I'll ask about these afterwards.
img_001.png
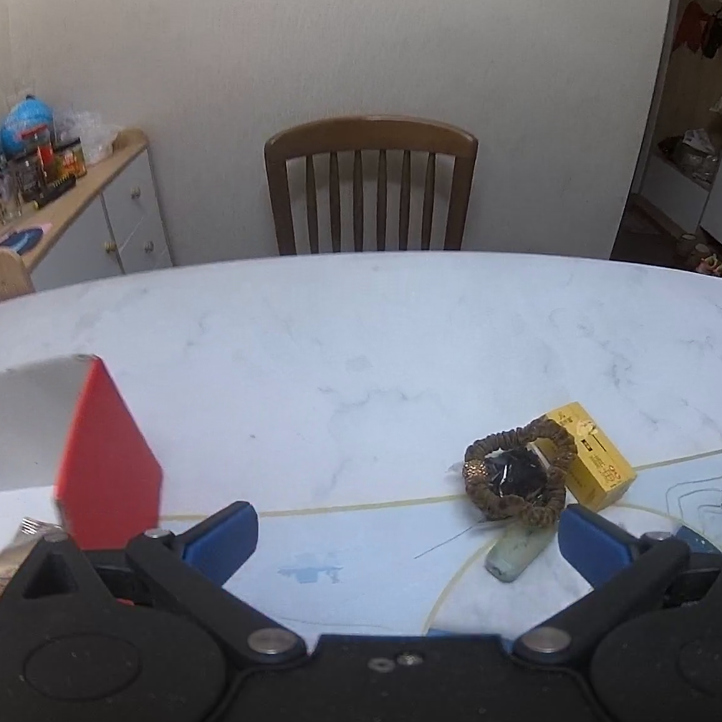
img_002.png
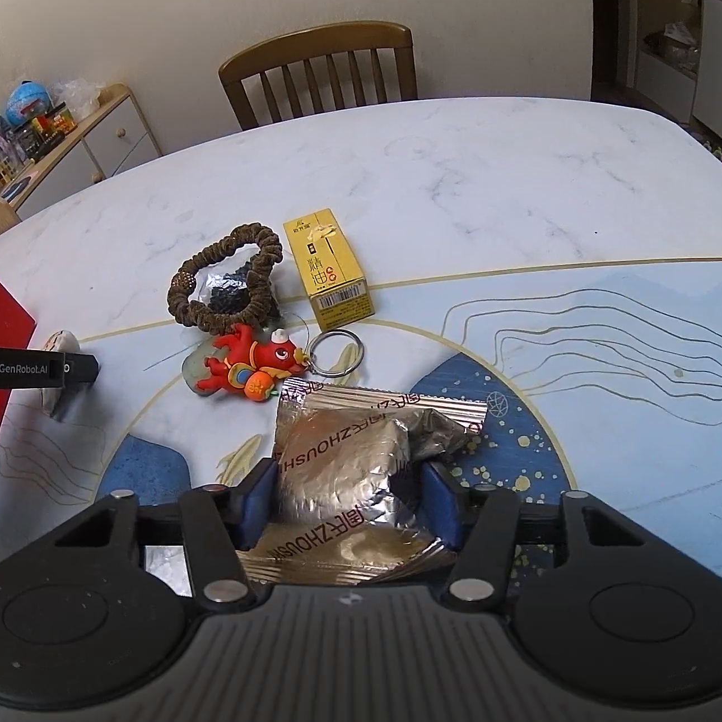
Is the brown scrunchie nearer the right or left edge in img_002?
Left.
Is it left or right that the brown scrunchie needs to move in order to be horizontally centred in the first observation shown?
Left.
